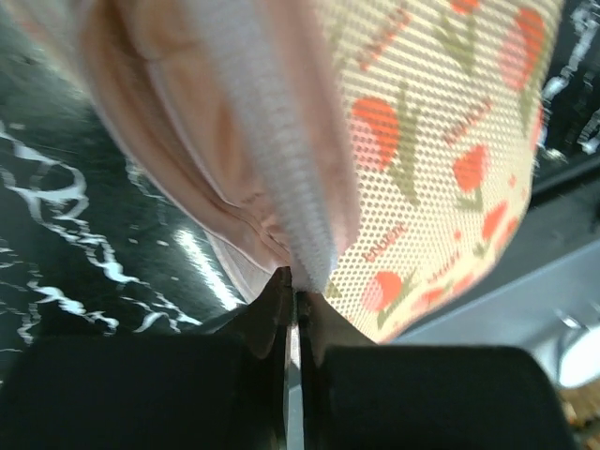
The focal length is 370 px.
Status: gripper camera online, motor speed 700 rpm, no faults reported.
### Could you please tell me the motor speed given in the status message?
700 rpm

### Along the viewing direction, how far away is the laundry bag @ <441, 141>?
about 6 in

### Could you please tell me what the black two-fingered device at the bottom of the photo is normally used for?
Gripping and holding objects

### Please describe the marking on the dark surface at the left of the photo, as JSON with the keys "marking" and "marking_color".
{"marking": "marble-like veins", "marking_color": "white"}

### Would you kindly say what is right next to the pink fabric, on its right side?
A cream mesh material with a printed design

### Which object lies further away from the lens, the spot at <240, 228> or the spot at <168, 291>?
the spot at <168, 291>

